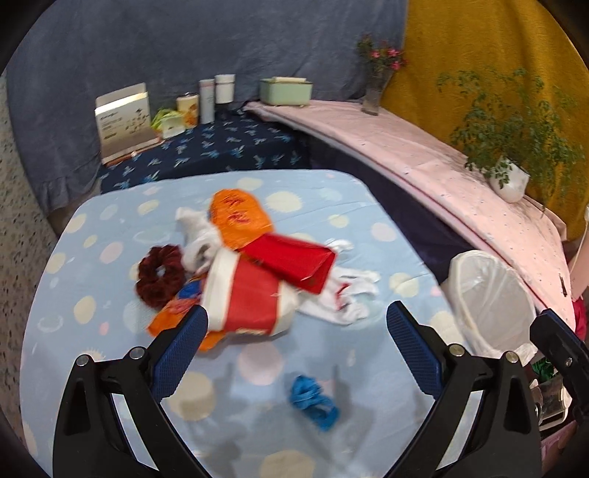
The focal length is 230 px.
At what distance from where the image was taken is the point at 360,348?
0.221 meters

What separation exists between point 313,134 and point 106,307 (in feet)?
2.218

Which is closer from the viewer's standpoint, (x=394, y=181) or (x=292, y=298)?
(x=292, y=298)

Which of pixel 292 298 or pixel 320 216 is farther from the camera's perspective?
pixel 320 216

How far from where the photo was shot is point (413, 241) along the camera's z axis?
2.247 ft

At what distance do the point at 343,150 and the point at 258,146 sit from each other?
0.865ft

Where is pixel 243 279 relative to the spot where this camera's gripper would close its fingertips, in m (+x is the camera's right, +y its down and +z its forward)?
(-0.049, 0.004, 0.078)

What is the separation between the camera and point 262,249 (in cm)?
24.0

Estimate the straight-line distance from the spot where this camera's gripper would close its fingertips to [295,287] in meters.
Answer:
0.103

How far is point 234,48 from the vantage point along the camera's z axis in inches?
25.26

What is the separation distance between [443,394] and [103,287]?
36.2 cm

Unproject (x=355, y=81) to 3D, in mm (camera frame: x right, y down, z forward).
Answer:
(339, -880, 1016)

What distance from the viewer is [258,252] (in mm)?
237

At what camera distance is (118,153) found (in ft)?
1.672

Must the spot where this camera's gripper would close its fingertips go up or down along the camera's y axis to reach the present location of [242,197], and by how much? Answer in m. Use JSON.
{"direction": "up", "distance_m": 0.098}

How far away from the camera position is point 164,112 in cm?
67.1

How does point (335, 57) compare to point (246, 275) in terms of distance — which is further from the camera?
point (335, 57)

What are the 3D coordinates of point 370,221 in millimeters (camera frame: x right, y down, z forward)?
(132, -29, 381)

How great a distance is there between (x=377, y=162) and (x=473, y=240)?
297mm

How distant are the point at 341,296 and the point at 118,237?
358 millimetres

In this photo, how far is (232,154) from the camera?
613 mm

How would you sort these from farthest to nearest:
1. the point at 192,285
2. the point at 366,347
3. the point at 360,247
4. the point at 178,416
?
the point at 360,247 > the point at 192,285 > the point at 366,347 > the point at 178,416

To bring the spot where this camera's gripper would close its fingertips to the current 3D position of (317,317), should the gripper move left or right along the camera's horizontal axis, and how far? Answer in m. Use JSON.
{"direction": "right", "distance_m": 0.026}

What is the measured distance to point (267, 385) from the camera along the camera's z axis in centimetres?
18.5

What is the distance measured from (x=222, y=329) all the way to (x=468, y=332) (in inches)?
12.15

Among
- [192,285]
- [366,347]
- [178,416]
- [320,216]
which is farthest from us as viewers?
[320,216]

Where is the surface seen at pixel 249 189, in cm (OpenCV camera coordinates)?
(-8.6, -9.1, 41.0)
